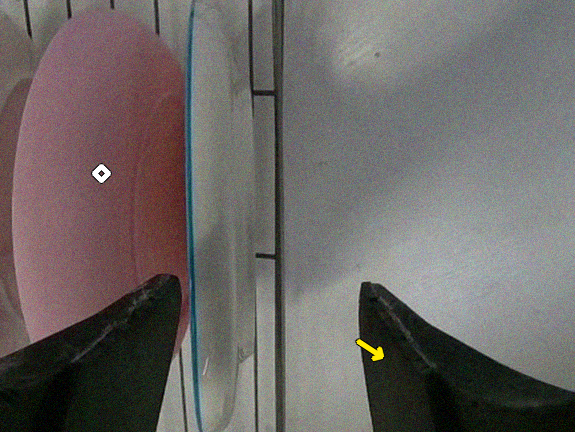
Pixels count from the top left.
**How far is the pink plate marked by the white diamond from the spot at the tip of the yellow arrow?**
0.124 m

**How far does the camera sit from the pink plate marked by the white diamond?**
0.187 m

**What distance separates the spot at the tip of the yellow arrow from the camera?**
0.111 m

